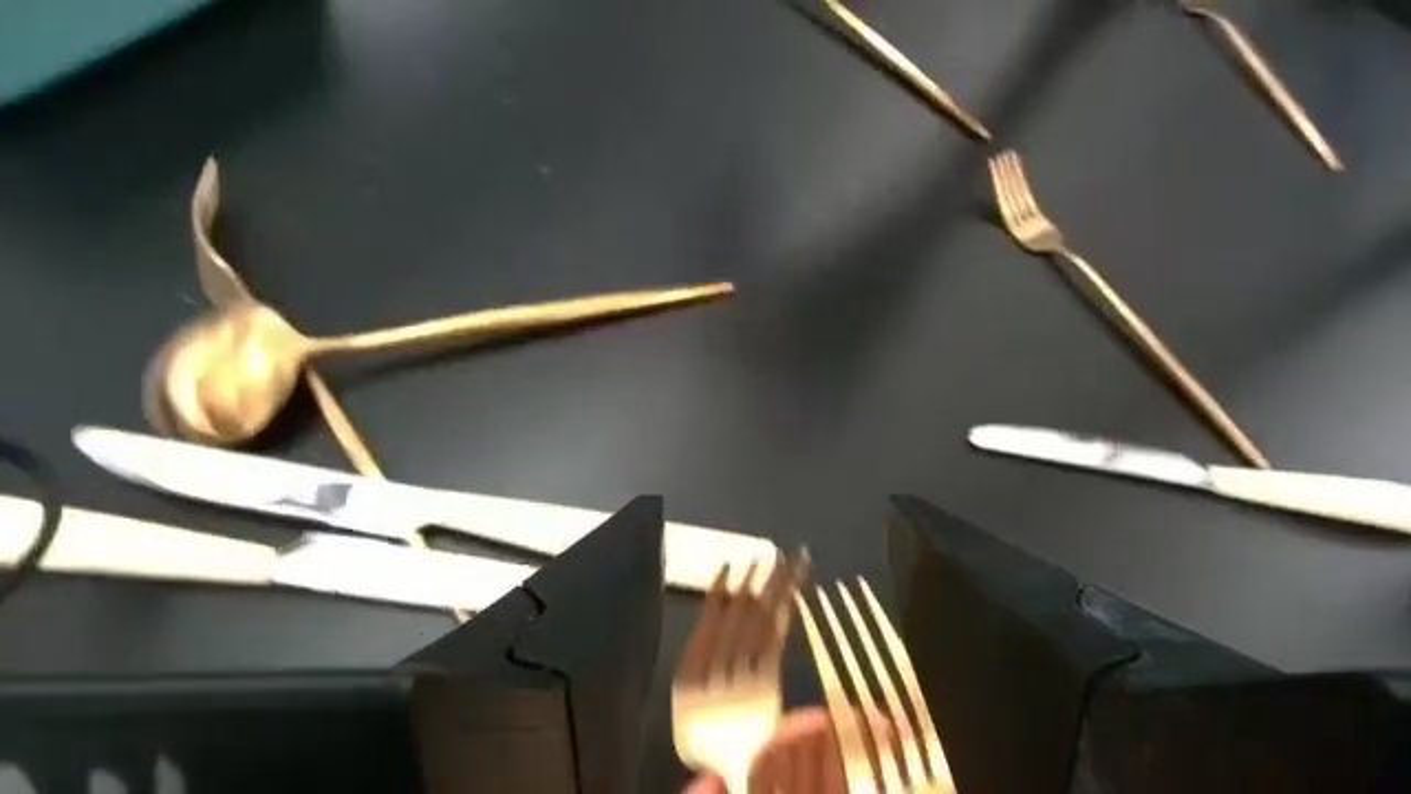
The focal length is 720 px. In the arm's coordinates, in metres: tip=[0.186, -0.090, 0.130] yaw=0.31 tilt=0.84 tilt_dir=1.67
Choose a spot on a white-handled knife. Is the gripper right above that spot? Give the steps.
White-handled knife: pixel (1354, 499)
Where the gripper would land: (652, 649)
Gap right in the image: about 0.302 m
Gap up in the image: about 0.068 m
Image right, in the arm's axes = (cos(yaw), sin(yaw)) = (cos(0.31), sin(0.31)) = (0.952, 0.305)
Image up, in the arm's axes = (-sin(yaw), cos(yaw)) = (-0.305, 0.952)
Move = gap right * image right + gap up * image up = 0.302 * (0.952, 0.305) + 0.068 * (-0.305, 0.952) = (0.267, 0.157) m
Goal = tip + move = (0.186, -0.090) + (0.267, 0.157) = (0.453, 0.067) m
Length of the move = sqrt(0.267^2 + 0.157^2) = 0.310 m
Lined up (within 0.02 m)? 0.310 >= 0.02, so no
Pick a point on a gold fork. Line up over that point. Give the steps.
Gold fork: pixel (1030, 228)
Where the gripper would land: (652, 649)
Gap right in the image: about 0.176 m
Gap up in the image: about 0.199 m
Image right, in the arm's axes = (cos(yaw), sin(yaw)) = (cos(0.31), sin(0.31)) = (0.952, 0.305)
Image up, in the arm's axes = (-sin(yaw), cos(yaw)) = (-0.305, 0.952)
Move = gap right * image right + gap up * image up = 0.176 * (0.952, 0.305) + 0.199 * (-0.305, 0.952) = (0.107, 0.243) m
Goal = tip + move = (0.186, -0.090) + (0.107, 0.243) = (0.293, 0.153) m
Length of the move = sqrt(0.107^2 + 0.243^2) = 0.266 m
Lined up before the move (within 0.02 m)? 0.266 >= 0.02, so no
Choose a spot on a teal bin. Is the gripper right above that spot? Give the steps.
Teal bin: pixel (51, 36)
Where the gripper would land: (652, 649)
Gap right in the image: about -0.233 m
Gap up in the image: about 0.206 m
Image right, in the arm's axes = (cos(yaw), sin(yaw)) = (cos(0.31), sin(0.31)) = (0.952, 0.305)
Image up, in the arm's axes = (-sin(yaw), cos(yaw)) = (-0.305, 0.952)
Move = gap right * image right + gap up * image up = -0.233 * (0.952, 0.305) + 0.206 * (-0.305, 0.952) = (-0.285, 0.125) m
Goal = tip + move = (0.186, -0.090) + (-0.285, 0.125) = (-0.099, 0.035) m
Length of the move = sqrt((-0.285)^2 + 0.125^2) = 0.311 m
Lined up (within 0.02 m)? 0.311 >= 0.02, so no
